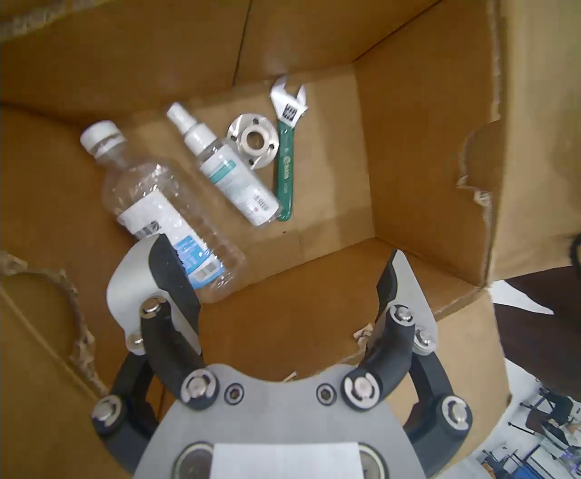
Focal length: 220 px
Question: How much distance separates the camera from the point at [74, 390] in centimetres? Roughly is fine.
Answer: 11

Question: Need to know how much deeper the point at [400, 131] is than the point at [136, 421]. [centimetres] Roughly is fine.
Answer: 15

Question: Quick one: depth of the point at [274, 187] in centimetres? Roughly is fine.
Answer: 26

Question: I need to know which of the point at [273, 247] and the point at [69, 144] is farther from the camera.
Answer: point at [273, 247]

